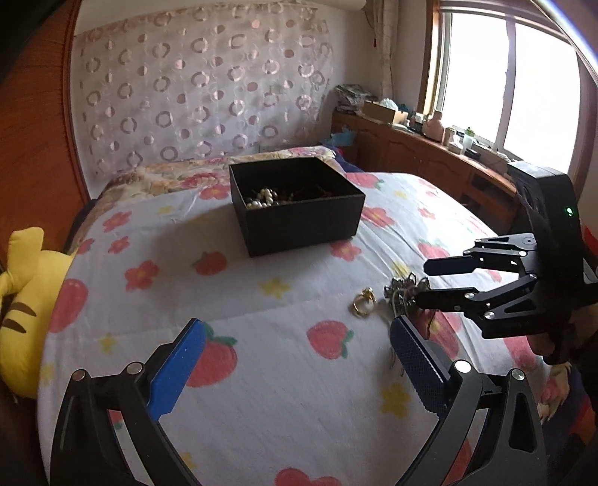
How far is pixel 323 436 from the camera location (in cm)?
11.0

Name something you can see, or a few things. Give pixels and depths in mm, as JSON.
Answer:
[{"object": "flowered bedsheet", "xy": [262, 374], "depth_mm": 141}, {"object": "cluttered wooden cabinet", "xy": [422, 150], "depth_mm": 1257}, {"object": "pearl", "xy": [363, 305], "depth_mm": 192}, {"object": "patterned curtain", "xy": [202, 86], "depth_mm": 1378}, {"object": "dark metal flower hair ornament", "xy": [406, 295], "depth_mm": 188}, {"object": "black open box", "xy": [299, 221], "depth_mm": 219}]

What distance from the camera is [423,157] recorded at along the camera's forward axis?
1272 mm

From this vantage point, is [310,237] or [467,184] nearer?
[310,237]

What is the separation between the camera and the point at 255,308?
0.184 meters

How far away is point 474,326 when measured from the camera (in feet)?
0.568

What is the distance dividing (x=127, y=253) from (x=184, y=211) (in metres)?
0.103

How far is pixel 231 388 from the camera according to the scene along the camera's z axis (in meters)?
0.131

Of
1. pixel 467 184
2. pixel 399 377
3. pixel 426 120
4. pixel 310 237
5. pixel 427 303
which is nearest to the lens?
pixel 399 377

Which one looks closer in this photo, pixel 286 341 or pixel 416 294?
pixel 286 341

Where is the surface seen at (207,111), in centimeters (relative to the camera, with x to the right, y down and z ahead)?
(-76.1, -119.7, 154.2)

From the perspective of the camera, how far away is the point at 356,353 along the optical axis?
0.517ft

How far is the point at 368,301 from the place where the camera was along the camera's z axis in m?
0.195

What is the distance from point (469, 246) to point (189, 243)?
1.248 ft

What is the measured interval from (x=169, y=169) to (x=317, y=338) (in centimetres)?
126.9

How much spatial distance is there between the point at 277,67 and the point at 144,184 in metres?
1.511

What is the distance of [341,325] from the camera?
0.177 m

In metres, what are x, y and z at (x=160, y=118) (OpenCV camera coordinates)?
(-1.135, -1.113, 1.388)
